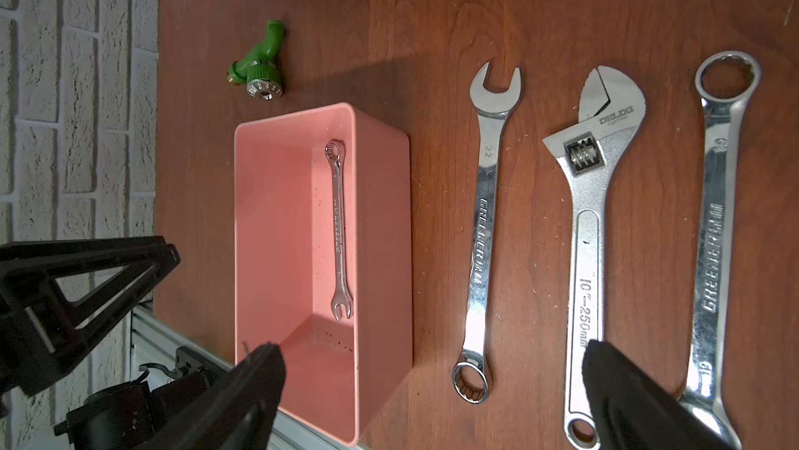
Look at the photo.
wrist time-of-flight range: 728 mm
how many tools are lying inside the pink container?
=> there's just one in there.
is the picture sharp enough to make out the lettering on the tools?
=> yes, mostly sharp
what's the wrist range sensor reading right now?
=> the wrist time-of-flight sensor reads 728 mm.
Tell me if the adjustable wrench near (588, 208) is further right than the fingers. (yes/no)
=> yes
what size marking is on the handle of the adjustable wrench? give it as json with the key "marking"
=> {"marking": "10\"-250mm"}
